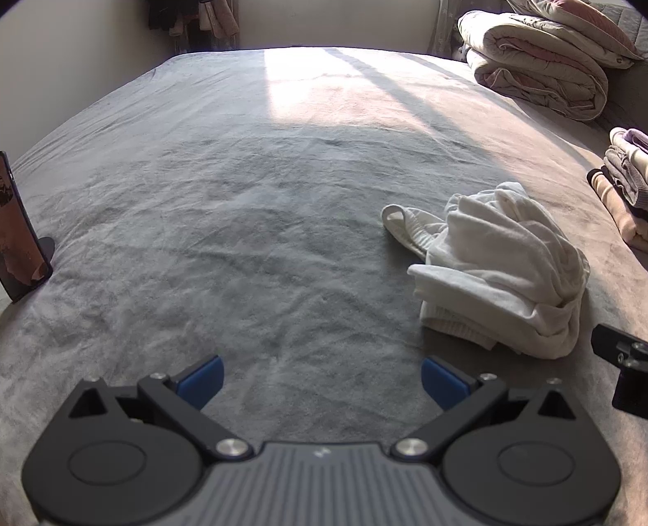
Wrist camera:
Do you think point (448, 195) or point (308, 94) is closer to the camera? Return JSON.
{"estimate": "point (448, 195)"}
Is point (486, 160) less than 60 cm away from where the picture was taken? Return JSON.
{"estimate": true}
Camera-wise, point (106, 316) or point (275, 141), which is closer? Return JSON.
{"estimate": "point (106, 316)"}
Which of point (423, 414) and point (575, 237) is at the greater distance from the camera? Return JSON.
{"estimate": "point (575, 237)"}
